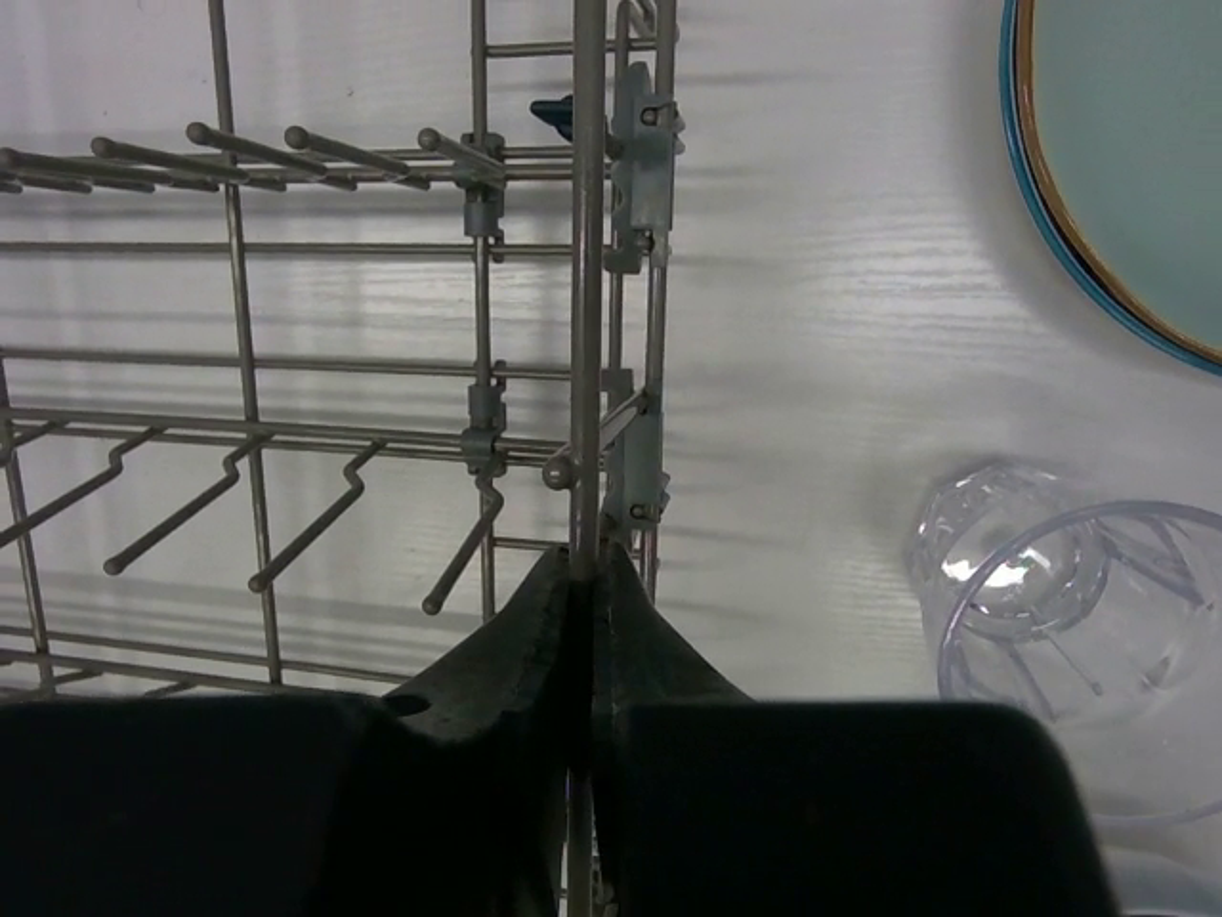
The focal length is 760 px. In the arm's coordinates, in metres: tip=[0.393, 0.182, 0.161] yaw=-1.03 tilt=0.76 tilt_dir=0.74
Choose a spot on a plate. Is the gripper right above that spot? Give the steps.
Plate: at (1117, 77)
Where the gripper would land: (622, 520)
Gap right in the picture ≈ 0.127 m
Gap up in the picture ≈ 0.115 m
Picture right, in the arm's axes = (cos(yaw), sin(yaw)) = (cos(-1.03), sin(-1.03)) = (0.515, -0.857)
Picture up, in the arm's axes = (-sin(yaw), cos(yaw)) = (0.857, 0.515)
Move = gap right × picture right + gap up × picture up = 0.127 × (0.515, -0.857) + 0.115 × (0.857, 0.515) = (0.164, -0.050) m
Goal = tip + move = (0.393, 0.182) + (0.164, -0.050) = (0.557, 0.132) m
Length of the move = √(0.164² + (-0.050)²) = 0.171 m
Lined up (within 0.02 m)? 0.171 ≥ 0.02, so no
